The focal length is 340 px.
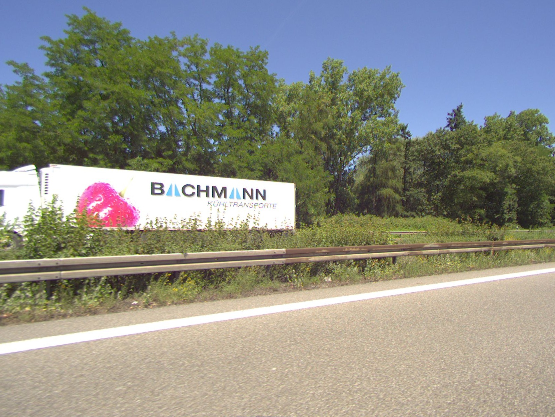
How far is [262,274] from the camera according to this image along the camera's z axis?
7428mm

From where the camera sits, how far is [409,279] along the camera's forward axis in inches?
309

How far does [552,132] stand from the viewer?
80.2 m

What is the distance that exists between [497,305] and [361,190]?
60.8 m

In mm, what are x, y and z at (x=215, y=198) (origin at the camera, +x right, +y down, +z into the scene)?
(-3536, -523, 19412)

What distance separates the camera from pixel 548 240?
1395 cm

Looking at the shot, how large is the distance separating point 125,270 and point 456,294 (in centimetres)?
595

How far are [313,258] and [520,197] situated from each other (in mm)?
77089

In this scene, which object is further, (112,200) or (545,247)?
(112,200)

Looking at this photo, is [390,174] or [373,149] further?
[390,174]

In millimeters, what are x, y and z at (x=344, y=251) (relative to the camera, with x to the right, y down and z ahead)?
(1584, 975, 8139)

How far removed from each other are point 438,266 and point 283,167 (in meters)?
28.0

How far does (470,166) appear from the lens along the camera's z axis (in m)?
54.5

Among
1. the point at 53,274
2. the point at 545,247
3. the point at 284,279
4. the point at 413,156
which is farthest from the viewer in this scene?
the point at 413,156

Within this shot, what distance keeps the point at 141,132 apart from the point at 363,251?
23.7 meters

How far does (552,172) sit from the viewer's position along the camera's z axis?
64833 millimetres

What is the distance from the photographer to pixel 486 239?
11419 mm

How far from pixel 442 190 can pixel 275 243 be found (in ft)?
197

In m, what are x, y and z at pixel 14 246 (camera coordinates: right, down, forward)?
(-4.64, 0.65, 5.87)

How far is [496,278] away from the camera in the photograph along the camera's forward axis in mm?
8300

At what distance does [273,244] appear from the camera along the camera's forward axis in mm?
7730

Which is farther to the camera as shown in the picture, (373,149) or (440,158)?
(440,158)

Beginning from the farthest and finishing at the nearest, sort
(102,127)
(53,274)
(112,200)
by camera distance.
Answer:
(102,127), (112,200), (53,274)
